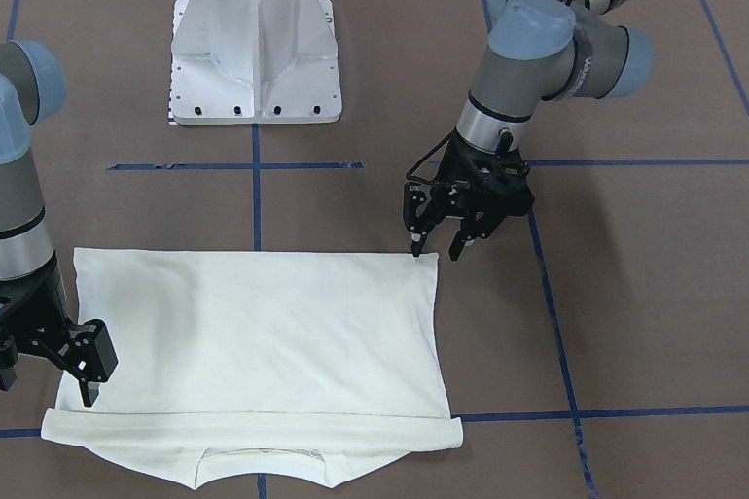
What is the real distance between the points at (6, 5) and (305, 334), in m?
0.766
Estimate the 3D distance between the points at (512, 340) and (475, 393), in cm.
9.3
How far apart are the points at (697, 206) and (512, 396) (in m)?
0.451
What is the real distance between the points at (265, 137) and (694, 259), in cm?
65.0
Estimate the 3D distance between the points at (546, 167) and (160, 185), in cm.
57.7
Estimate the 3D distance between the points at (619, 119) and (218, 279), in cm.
69.5
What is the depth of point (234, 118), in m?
1.022
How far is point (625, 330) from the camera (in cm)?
91.5
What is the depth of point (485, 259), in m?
0.956
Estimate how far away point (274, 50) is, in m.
1.009
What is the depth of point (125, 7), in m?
1.118
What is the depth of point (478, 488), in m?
0.812
